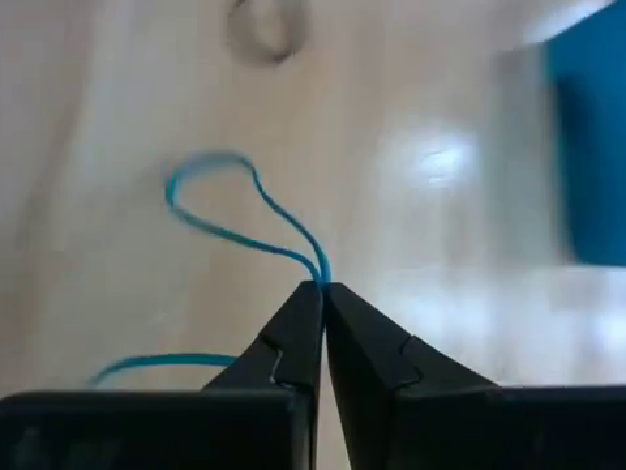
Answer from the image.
**Looking at this photo, what's the depth of the spot at (48, 131)?**
approximately 12.1 centimetres

**distance camera the spot at (144, 56)**
approximately 14.0 centimetres

**Distance of the spot at (48, 235) from camera < 18 centimetres?**
yes

**Which has more distance from the camera: the spot at (170, 85) or the spot at (455, 59)?**
the spot at (455, 59)

**If I'm looking through this camera, how far away is the spot at (20, 99)?**
approximately 11.7 centimetres

**How far back from the lens is the spot at (432, 146)?**
approximately 22.9 centimetres

**Please determine how far apart the spot at (455, 59) and the spot at (432, 146) are.**
approximately 6.3 centimetres

**For the log: distance between the spot at (48, 131) and the spot at (20, 99)?**
approximately 1.1 centimetres

